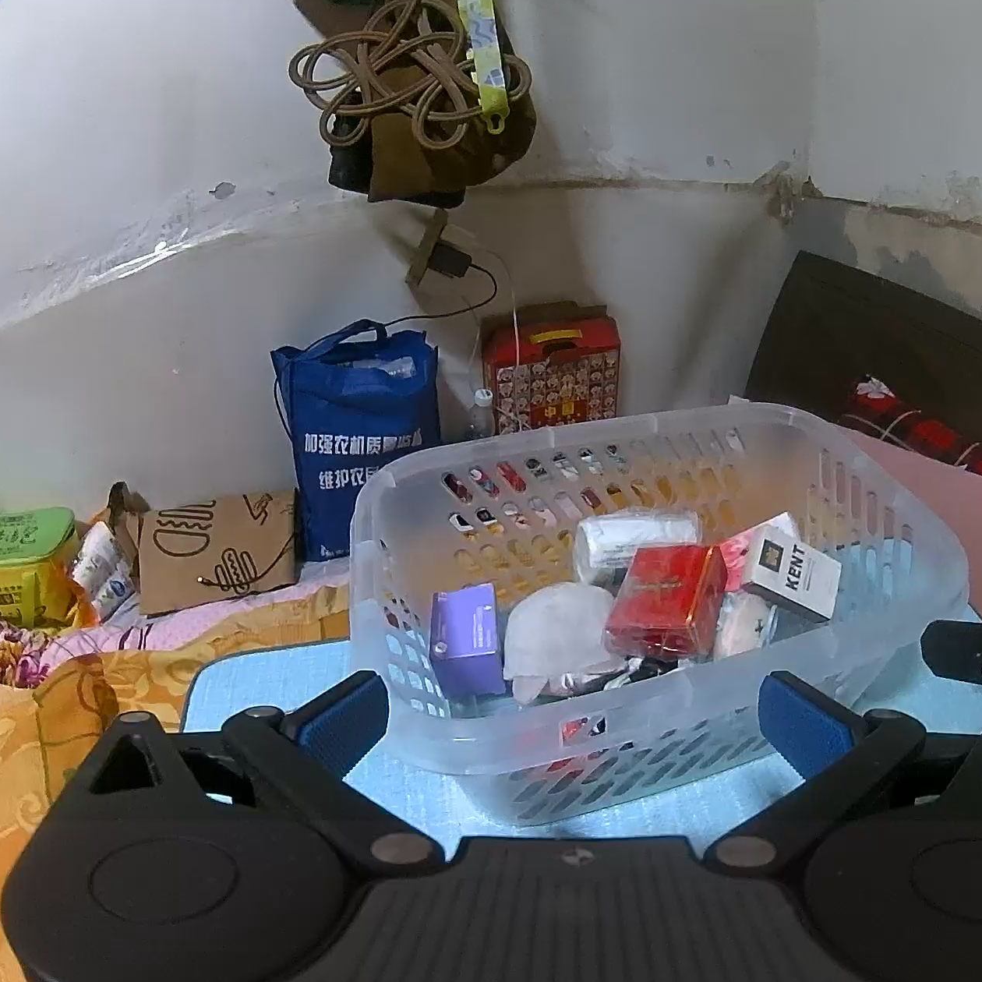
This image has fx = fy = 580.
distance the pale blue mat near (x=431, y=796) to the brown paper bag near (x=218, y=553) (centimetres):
77
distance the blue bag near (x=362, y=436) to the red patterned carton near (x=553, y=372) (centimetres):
38
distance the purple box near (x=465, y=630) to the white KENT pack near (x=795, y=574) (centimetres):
18
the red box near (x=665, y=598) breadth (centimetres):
5
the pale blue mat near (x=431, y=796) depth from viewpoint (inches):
11
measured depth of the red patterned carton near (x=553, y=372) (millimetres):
1025
